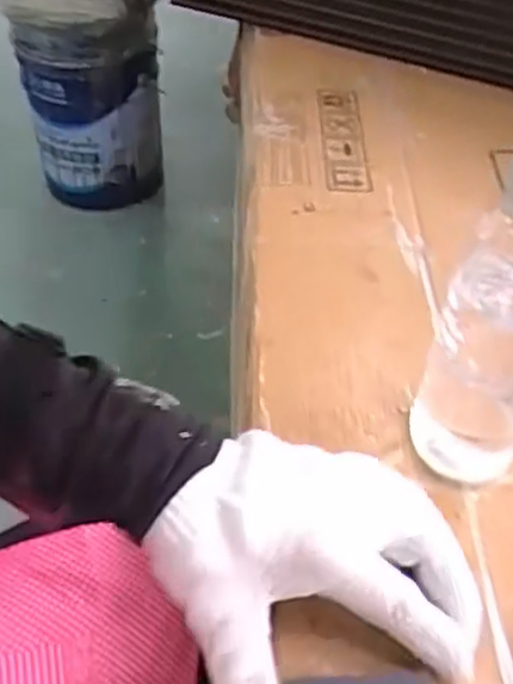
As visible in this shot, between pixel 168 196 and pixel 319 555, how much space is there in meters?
1.357

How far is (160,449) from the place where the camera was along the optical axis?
31.9cm

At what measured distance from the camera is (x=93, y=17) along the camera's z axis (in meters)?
1.261

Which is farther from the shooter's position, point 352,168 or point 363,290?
point 352,168

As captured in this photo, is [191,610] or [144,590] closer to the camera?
[191,610]

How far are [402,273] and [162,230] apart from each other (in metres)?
1.159

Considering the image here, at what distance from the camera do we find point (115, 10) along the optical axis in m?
1.229

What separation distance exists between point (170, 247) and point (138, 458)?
1334 mm

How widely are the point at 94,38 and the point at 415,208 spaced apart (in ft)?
3.092

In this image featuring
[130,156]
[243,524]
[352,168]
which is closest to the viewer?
[243,524]

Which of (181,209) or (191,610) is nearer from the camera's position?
(191,610)

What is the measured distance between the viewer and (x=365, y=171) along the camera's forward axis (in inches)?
22.22

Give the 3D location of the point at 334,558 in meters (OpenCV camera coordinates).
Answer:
(0.032, 0.088, 0.323)

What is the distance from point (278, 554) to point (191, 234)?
1340mm

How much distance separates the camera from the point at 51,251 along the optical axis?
1672 millimetres

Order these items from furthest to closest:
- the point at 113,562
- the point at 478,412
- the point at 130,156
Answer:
1. the point at 130,156
2. the point at 113,562
3. the point at 478,412

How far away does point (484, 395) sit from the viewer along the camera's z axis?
377mm

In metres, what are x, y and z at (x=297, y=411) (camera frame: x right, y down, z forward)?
(0.023, 0.038, 0.431)

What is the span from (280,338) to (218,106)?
1118mm

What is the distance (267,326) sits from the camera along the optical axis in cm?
47.5

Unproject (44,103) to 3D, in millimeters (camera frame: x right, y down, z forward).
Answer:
(-392, -442, 1455)

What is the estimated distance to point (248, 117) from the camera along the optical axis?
62.5cm

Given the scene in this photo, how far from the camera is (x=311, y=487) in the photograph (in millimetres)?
346
